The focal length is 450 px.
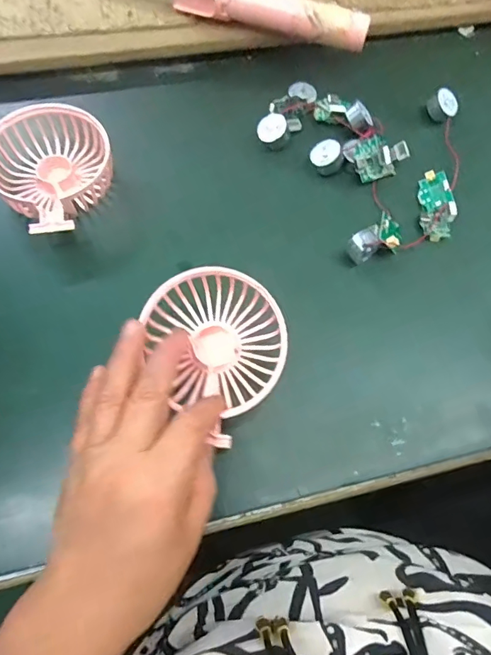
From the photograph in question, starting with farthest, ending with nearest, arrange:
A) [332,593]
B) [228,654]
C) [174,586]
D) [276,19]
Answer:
[276,19] → [332,593] → [228,654] → [174,586]

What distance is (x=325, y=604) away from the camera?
32.3cm

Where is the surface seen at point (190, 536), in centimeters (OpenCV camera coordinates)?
(-2.9, 10.9, 23.7)

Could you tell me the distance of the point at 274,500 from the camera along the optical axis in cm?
27.8

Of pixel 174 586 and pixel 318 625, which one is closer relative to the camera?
pixel 174 586

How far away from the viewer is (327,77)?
0.405 m

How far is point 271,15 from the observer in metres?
0.382

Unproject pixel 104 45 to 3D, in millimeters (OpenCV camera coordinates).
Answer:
(-122, -244, 393)

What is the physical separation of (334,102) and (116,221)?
0.212 meters

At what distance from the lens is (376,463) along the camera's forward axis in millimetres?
291

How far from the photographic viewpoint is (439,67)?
1.400ft

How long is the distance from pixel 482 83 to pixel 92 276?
39.6 centimetres

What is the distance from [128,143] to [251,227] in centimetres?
12.9

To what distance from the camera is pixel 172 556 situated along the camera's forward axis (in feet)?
0.746

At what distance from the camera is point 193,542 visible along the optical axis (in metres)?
0.240

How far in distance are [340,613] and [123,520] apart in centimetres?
18.7

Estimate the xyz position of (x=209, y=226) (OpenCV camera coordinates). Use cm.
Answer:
(-2.9, -8.0, 35.9)

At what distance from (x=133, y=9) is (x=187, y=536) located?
428 millimetres

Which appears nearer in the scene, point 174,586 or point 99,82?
point 174,586

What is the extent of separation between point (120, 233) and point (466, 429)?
0.288m

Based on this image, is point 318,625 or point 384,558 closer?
point 318,625

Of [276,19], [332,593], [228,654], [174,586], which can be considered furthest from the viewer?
[276,19]

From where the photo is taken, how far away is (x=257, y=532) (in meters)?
0.533
